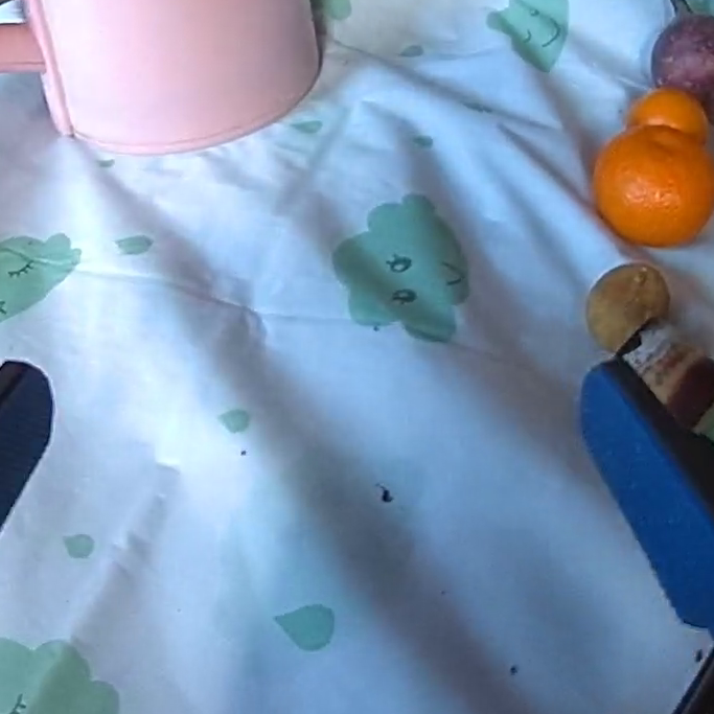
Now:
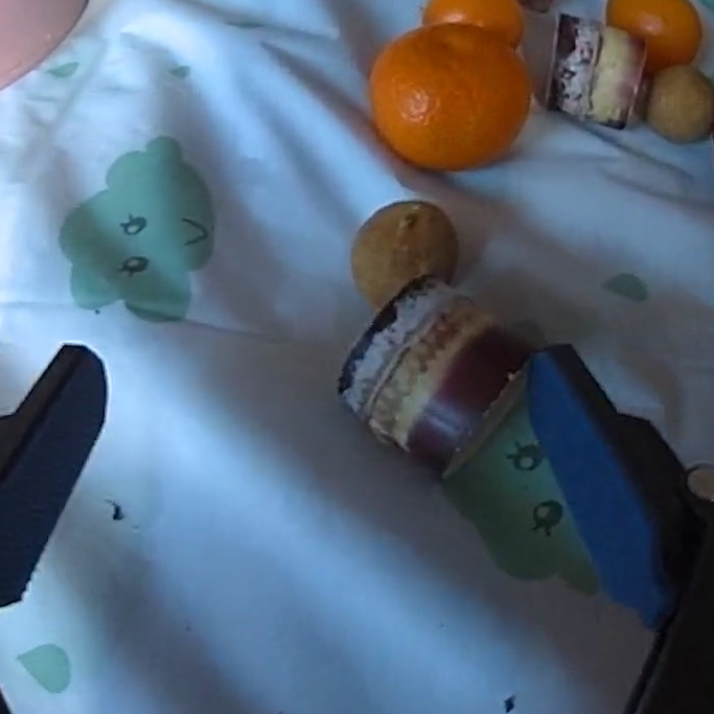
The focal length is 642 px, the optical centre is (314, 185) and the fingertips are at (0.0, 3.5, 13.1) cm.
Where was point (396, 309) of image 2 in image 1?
[640, 338]
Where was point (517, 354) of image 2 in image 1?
out of view
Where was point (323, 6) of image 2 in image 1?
[545, 100]
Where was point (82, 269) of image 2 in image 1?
[358, 293]
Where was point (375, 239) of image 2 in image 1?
[612, 292]
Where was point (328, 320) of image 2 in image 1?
[563, 356]
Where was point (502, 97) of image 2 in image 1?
[703, 190]
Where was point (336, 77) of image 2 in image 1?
[560, 162]
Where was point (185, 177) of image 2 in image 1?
[440, 229]
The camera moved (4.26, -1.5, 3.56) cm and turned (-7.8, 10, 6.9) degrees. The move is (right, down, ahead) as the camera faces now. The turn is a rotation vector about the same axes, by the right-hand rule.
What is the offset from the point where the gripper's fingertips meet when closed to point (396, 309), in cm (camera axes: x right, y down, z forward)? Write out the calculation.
Same point in image 1: (640, 338)
Lens distortion: too large to triangulate
Depth ≈ 12.2 cm
Right of the camera = (x − centre x) × depth / focal length = (396 − 314) × 12.2 / 642 = 1.6 cm
Down from the camera = (y − centre y) × depth / focal length = (309 − 185) × 12.2 / 642 = 2.4 cm
From the fingertips = (right, down, depth) − fingertips = (1.6, 2.4, 12.2) − (0.0, 3.5, 13.1) = (1.6, -1.1, -0.9) cm
Between the fingers? maybe
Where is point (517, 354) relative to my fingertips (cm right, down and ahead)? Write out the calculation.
Same point in image 1: out of view, so can't triangulate
Depth ≈ 11.4 cm
Right of the camera ≈ 3.9 cm
Down from the camera ≈ 3.2 cm
From the fingertips = (right, down, depth) − fingertips = (3.9, 3.2, 11.4) − (0.0, 3.5, 13.1) = (3.9, -0.3, -1.7) cm
Between the fingers? maybe
